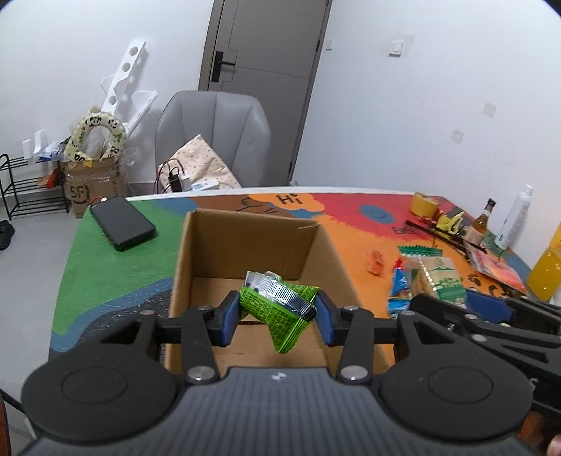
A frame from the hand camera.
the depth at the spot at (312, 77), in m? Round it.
1.83 meters
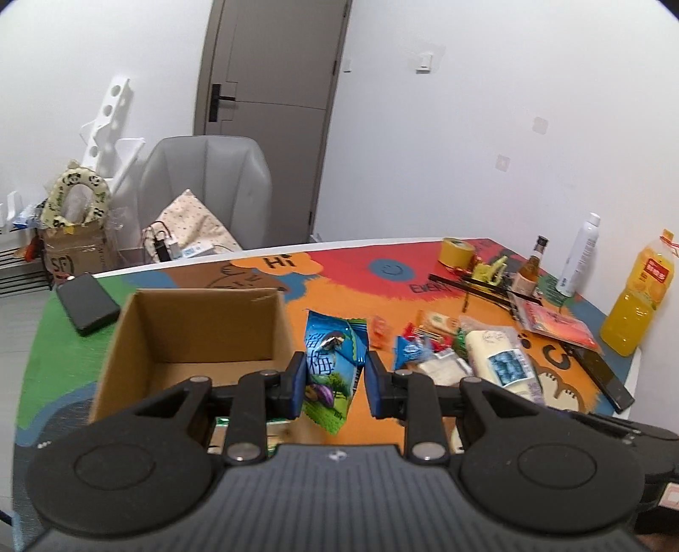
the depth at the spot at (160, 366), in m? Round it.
0.31 meters
